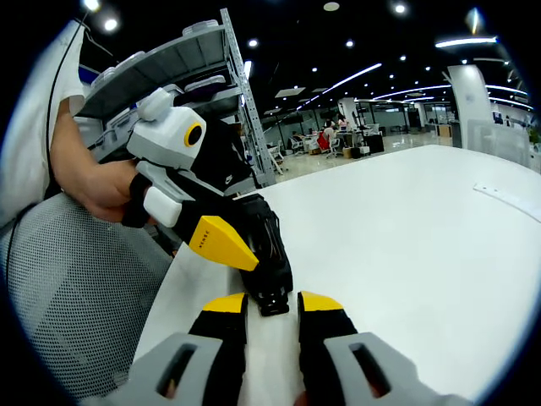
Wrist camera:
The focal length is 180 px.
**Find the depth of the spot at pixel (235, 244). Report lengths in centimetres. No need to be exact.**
around 11 centimetres

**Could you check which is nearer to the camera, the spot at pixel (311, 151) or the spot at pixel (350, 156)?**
the spot at pixel (350, 156)

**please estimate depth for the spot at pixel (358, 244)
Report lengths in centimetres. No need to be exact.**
around 19 centimetres

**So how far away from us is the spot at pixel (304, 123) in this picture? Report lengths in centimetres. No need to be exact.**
around 539 centimetres

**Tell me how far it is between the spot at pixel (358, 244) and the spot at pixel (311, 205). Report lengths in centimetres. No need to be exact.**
around 16 centimetres

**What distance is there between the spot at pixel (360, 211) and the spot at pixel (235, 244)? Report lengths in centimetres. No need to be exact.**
around 21 centimetres

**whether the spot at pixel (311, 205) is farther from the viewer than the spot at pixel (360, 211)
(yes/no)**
yes

